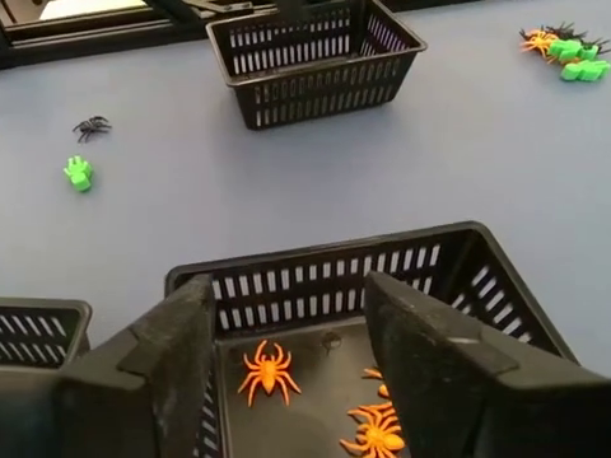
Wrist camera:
Q: To line up with the gripper, should the dark slotted basket near <316, 68> travel right or left across the picture?
A) right
B) left
A: B
Q: Which vertical image direction should the gripper follow to keep its distance from the orange spider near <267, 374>?
A) up
B) down
A: A
Q: As seen in the frame, should the dark slotted basket near <316, 68> be carried up or down to reach the orange spider?
A) down
B) up
A: A
